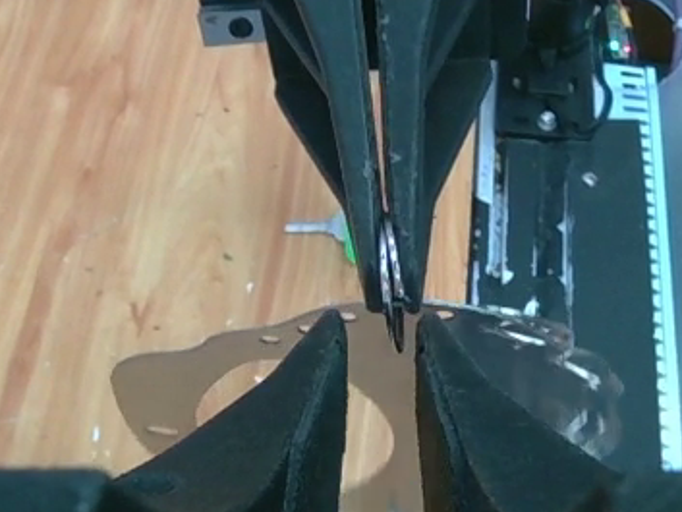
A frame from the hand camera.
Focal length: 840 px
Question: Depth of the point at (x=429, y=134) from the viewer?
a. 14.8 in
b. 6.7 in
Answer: b

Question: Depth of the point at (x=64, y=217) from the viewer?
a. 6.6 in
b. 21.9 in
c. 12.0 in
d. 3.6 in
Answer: b

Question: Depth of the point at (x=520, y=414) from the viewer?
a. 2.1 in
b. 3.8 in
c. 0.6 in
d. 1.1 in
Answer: b

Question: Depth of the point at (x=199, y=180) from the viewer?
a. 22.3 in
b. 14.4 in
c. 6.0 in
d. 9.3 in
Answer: a

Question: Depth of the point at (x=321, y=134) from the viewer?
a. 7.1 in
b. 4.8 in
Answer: a

